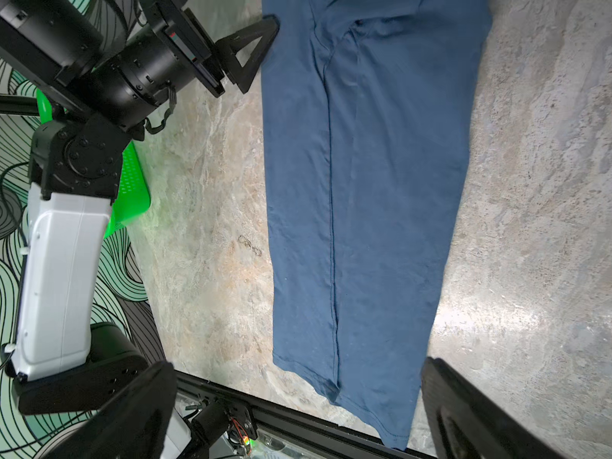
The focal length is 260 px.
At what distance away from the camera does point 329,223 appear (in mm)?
313

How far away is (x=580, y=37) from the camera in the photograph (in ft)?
0.60

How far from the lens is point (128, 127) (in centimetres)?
28.4

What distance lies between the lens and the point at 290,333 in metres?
0.39

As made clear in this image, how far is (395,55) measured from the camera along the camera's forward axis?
0.24m

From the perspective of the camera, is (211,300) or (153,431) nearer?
(153,431)

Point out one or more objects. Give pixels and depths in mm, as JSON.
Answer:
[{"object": "whole t-shirt", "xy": [364, 199], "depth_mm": 284}]

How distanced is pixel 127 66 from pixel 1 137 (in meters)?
0.64

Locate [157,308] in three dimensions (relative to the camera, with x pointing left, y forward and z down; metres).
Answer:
(0.398, 0.671, 0.198)

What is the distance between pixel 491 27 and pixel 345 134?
0.14m

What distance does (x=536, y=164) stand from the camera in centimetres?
21.0

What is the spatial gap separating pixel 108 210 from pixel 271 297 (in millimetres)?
239

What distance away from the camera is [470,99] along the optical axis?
0.706ft

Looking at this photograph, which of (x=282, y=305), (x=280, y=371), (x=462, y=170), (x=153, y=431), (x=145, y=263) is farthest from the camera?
(x=145, y=263)

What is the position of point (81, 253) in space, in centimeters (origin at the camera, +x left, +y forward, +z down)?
(24.3, 26.6, 2.4)

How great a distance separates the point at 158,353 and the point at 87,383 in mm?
499

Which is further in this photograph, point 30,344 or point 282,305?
point 282,305

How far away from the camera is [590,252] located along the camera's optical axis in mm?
200
